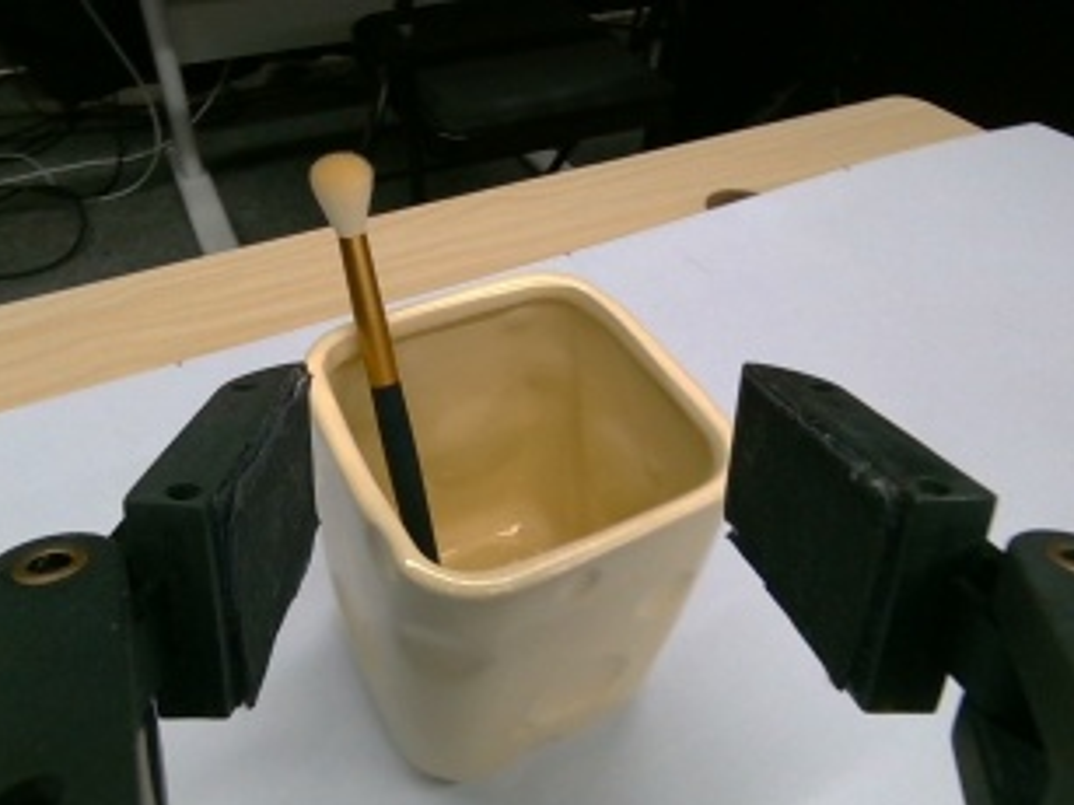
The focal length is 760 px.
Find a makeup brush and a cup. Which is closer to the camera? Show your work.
Makeup brush: pixel (337, 173), depth ≈ 15.8 cm
Cup: pixel (571, 432), depth ≈ 22.8 cm
Compare the depths: 15.8 < 22.8
Answer: makeup brush
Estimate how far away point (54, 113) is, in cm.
170.3
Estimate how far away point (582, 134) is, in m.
1.075
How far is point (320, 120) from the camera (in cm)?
181.4
